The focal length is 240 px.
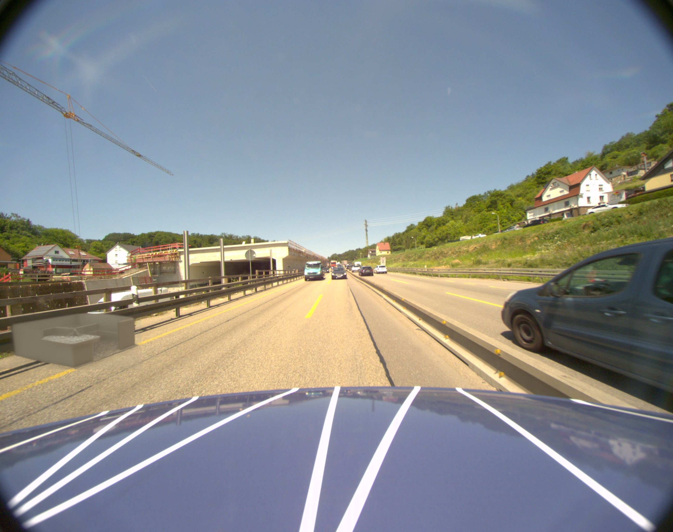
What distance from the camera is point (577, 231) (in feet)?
99.5

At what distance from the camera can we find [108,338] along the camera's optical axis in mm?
6356

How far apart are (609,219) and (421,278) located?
22.6 metres

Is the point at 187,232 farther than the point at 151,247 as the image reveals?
No

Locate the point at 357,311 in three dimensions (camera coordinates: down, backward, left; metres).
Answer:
(1.57, -8.66, -0.72)

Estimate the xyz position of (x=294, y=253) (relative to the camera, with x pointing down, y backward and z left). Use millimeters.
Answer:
(-2985, -45765, 8335)

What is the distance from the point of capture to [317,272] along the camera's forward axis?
2693cm

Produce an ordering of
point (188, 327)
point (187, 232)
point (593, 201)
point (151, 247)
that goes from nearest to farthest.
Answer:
point (188, 327)
point (187, 232)
point (151, 247)
point (593, 201)

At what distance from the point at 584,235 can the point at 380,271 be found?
2493cm

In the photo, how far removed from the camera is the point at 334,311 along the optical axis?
8.86 m

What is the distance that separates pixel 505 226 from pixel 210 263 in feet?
277

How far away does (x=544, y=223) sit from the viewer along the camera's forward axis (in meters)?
42.6

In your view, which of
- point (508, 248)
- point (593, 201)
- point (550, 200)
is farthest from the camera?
point (550, 200)

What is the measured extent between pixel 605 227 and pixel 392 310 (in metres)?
34.1

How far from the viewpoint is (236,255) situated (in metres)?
41.1

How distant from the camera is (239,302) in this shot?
1230 centimetres

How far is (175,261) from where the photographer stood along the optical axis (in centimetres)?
4121

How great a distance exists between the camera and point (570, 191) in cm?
5434

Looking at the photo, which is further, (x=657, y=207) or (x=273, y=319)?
(x=657, y=207)

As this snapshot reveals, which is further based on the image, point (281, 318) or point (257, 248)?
point (257, 248)

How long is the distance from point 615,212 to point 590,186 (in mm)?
31454

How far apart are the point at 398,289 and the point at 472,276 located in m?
12.2

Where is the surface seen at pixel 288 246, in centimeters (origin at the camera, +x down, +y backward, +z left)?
(-376, -4109, 866)
